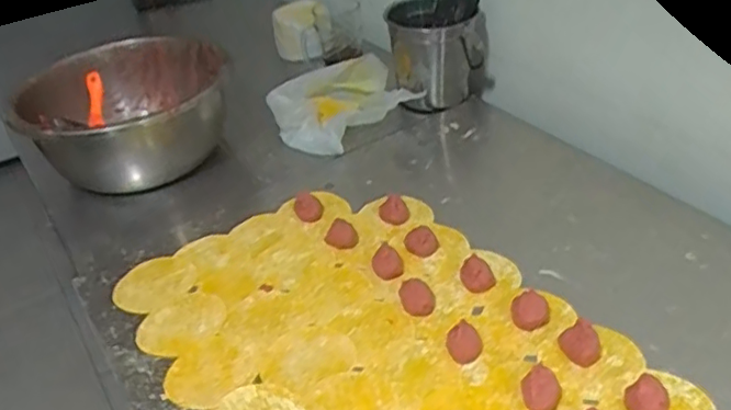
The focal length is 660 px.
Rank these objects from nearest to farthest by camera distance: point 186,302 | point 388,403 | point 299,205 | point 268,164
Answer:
1. point 388,403
2. point 186,302
3. point 299,205
4. point 268,164

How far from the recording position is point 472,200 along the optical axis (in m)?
0.807

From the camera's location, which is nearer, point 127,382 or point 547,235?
point 127,382

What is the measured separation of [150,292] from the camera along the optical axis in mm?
696

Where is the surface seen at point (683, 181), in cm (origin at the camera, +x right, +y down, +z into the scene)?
(37.3, -2.8, 77.2)

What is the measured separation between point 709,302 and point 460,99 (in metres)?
0.437

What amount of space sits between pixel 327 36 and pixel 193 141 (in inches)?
11.74

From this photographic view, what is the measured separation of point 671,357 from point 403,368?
0.234m

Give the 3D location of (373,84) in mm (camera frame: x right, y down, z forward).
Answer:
(11, -167, 917)

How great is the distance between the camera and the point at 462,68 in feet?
2.980

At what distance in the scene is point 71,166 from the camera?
895 millimetres

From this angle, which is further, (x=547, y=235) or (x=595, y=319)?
(x=547, y=235)

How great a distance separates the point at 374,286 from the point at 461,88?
367 mm

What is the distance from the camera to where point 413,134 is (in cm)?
89.6

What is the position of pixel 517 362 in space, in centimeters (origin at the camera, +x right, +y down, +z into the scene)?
(13.5, 13.9, 58.3)

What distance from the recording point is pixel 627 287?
646 mm

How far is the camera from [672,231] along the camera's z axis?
0.695 m

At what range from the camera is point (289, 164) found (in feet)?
2.780

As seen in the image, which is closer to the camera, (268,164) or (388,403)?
(388,403)

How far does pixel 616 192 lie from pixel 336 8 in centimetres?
51.6

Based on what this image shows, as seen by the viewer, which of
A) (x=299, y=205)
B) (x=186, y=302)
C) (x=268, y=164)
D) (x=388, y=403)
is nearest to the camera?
(x=388, y=403)

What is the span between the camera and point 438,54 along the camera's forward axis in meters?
0.897

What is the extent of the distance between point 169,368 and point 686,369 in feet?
1.505
